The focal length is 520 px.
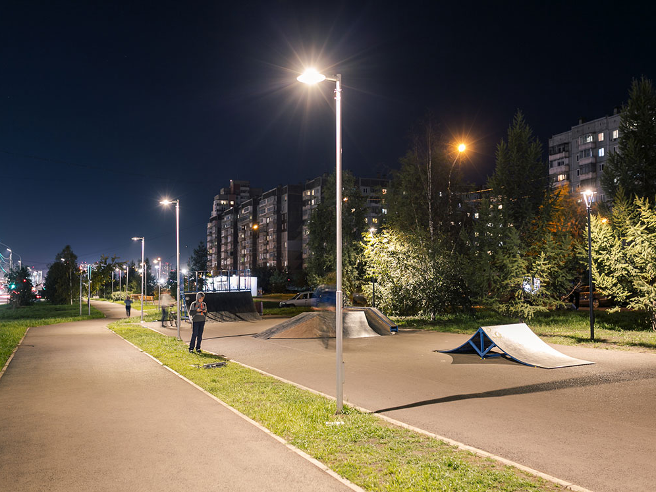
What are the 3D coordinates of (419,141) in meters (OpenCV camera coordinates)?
(5.75, -6.55, 32.38)

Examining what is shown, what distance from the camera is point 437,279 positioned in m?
28.9

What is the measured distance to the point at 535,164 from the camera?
27297 mm

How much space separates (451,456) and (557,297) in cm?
2242

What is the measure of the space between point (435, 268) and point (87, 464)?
24.5 meters

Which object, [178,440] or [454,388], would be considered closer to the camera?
[178,440]

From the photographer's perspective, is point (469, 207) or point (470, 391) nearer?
point (470, 391)

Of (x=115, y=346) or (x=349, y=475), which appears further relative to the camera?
(x=115, y=346)

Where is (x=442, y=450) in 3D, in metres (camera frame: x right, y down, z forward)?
(1.49, 2.67, 6.68)

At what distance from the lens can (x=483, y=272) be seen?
26570mm

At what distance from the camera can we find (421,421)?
8.44 m

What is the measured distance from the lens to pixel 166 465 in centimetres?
623

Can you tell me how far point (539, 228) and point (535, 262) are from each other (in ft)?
6.66

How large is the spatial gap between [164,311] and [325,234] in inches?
1085

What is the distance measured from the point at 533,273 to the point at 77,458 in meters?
23.2

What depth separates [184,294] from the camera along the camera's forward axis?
32.2 metres

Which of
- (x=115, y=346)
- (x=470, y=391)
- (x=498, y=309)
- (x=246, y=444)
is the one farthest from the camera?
(x=498, y=309)

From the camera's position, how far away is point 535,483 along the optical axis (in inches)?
218

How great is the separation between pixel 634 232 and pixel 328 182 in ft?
119

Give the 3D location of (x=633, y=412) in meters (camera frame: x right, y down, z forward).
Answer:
(5.34, 2.91, 8.89)

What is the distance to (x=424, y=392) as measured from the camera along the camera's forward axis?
10.8 m

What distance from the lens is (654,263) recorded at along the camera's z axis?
21806mm

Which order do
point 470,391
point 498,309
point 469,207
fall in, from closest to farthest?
1. point 470,391
2. point 498,309
3. point 469,207
